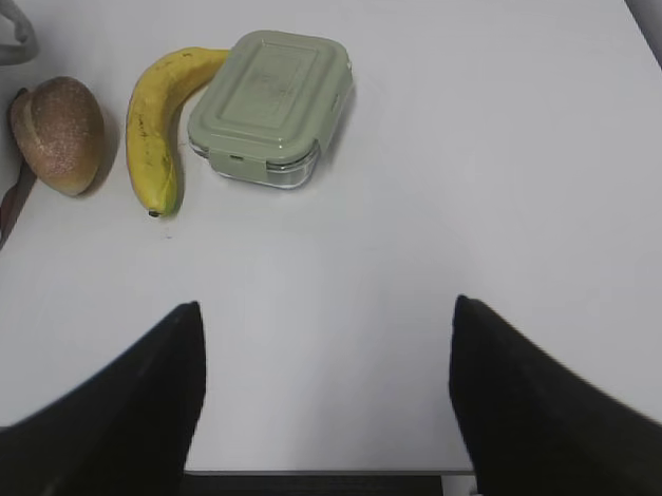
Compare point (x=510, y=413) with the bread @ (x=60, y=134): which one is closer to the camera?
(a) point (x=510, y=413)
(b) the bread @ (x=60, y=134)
a
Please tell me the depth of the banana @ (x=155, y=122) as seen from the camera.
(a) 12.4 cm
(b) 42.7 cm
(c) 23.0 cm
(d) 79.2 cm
b
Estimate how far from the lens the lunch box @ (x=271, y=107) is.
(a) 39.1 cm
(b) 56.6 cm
a
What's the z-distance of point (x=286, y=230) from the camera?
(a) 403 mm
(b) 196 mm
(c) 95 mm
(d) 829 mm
a
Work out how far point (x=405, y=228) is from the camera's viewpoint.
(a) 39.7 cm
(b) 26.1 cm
a
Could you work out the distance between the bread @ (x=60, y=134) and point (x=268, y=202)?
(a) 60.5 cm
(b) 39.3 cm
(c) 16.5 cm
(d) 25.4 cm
c
